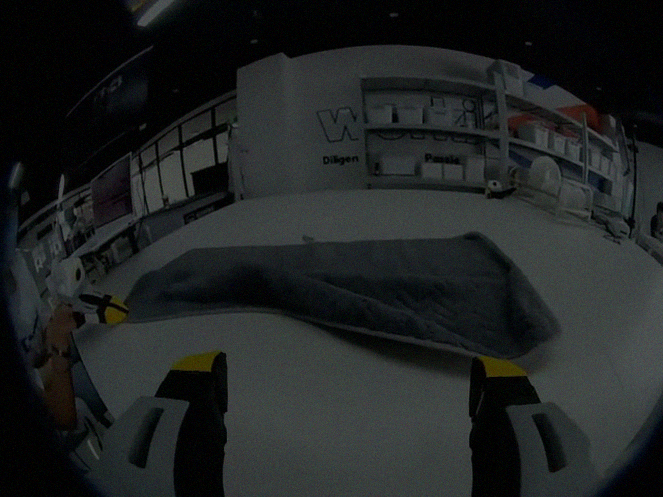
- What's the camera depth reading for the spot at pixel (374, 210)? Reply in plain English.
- About 68 centimeters.
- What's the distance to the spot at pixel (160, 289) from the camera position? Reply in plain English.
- I'd estimate 31 centimeters.
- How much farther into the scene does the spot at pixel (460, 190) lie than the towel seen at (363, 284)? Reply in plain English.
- Roughly 214 centimeters farther from the camera.
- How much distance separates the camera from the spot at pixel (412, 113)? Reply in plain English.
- Around 184 centimeters.
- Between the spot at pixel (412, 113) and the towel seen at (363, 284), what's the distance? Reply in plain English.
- Roughly 230 centimeters.
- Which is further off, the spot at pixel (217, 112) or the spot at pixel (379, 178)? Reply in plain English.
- I think the spot at pixel (217, 112).
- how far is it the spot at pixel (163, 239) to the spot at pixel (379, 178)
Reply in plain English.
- roughly 202 centimeters
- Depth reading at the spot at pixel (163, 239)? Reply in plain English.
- Looks like 67 centimeters.
